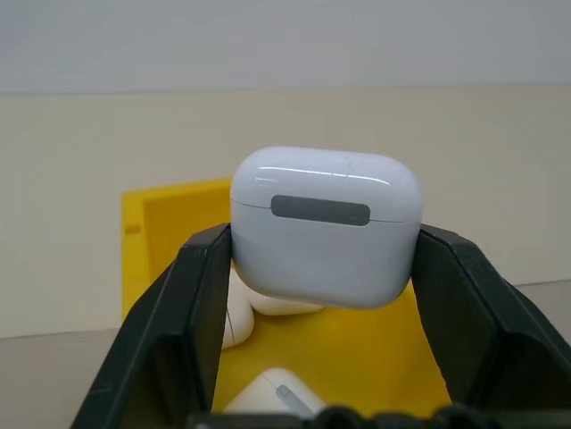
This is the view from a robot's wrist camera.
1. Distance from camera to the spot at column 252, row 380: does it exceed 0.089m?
yes
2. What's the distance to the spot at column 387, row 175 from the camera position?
About 8.4cm from the camera.
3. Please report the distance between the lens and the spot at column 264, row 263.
Around 9.2cm.
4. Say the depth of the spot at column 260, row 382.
Roughly 17.4cm from the viewpoint.
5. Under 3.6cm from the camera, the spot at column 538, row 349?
no
